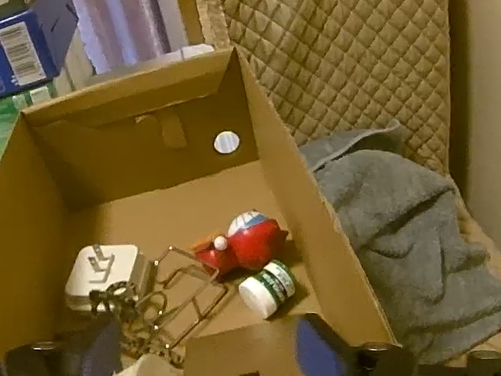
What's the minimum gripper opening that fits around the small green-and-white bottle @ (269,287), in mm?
I'd say 39mm.
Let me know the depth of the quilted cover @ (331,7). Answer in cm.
71.8cm, roughly.
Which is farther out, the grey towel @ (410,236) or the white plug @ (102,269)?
I think the grey towel.
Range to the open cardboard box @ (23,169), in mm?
Approximately 417mm.
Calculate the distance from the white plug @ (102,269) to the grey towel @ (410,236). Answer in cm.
Approximately 49.8cm.
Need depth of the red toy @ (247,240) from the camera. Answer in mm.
373mm, roughly.
